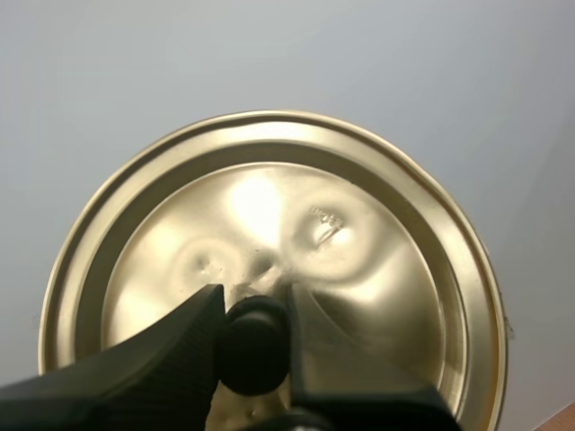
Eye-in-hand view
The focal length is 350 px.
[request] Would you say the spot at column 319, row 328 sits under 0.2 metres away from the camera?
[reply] Yes.
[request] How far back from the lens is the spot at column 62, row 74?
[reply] 0.357 metres.
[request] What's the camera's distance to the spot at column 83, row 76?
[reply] The spot at column 83, row 76 sits about 0.359 metres away.
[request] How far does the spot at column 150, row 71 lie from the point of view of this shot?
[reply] The camera is 0.363 metres from the spot at column 150, row 71.
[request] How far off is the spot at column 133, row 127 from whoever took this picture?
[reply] Around 0.372 metres.
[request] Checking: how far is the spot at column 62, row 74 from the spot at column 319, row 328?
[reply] My estimate is 0.405 metres.
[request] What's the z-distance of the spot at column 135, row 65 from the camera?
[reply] Estimated at 0.361 metres.
